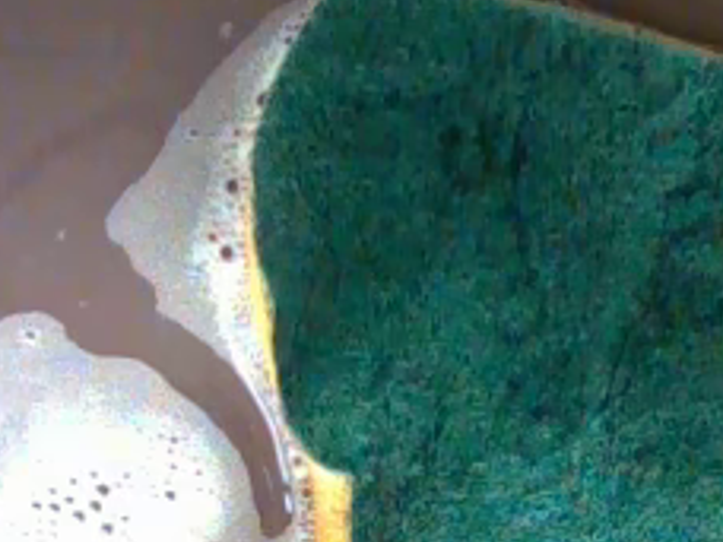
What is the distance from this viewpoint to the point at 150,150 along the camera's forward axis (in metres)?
0.14

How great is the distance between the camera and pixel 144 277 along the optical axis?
0.14m

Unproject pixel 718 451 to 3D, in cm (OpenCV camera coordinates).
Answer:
(4.0, 2.0, 11.0)

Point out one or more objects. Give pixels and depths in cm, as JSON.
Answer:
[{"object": "green sponge", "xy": [537, 337], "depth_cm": 10.9}]

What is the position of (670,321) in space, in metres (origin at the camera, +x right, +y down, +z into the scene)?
(0.033, 0.005, 0.107)

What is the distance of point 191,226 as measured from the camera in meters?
0.14

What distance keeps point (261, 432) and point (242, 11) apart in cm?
5.5

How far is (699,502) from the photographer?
112mm

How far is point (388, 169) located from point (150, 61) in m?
0.04

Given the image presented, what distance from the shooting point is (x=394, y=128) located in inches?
4.26

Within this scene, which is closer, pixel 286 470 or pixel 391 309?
pixel 391 309

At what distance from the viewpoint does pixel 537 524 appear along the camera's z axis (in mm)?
114

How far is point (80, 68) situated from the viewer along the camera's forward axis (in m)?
0.14

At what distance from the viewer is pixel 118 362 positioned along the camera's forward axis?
146mm

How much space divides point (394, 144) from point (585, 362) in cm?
3.1

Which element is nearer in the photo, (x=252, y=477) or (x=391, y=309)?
(x=391, y=309)

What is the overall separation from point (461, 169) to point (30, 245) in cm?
6.5
